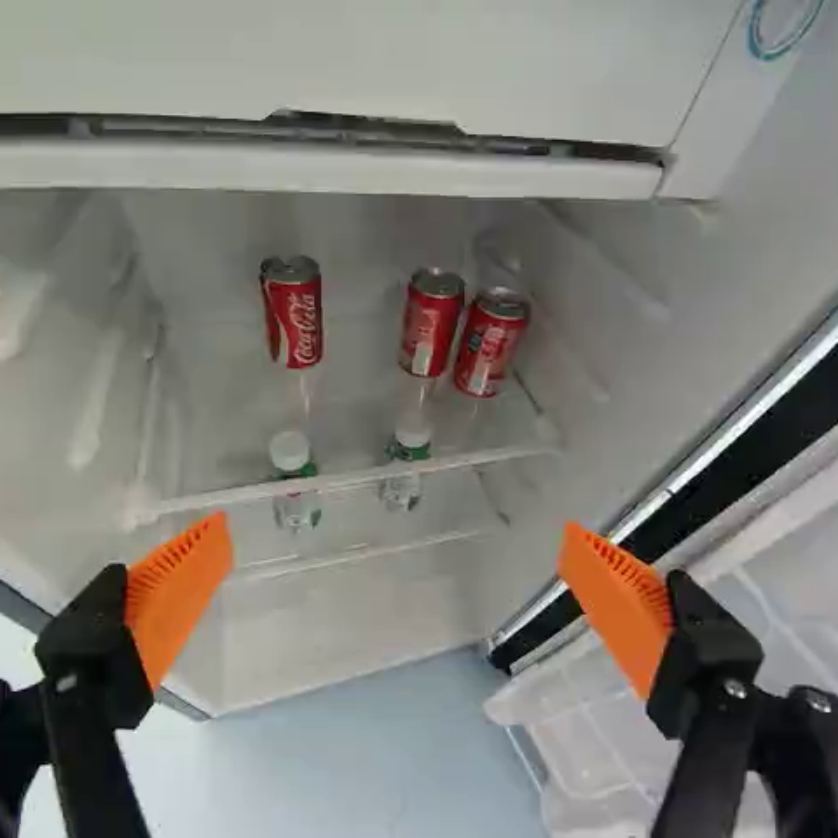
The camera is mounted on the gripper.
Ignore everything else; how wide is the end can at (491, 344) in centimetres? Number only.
5.5
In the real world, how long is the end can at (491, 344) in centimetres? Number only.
11.2
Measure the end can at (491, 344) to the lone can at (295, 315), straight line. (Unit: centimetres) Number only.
19.1
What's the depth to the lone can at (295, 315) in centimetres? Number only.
40.2
